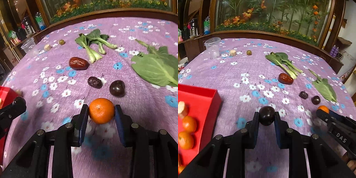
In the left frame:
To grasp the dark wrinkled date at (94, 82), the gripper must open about 1.8 centimeters.
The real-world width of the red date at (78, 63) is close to 2.9 centimeters.
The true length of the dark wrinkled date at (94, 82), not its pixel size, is 2.9 centimeters.
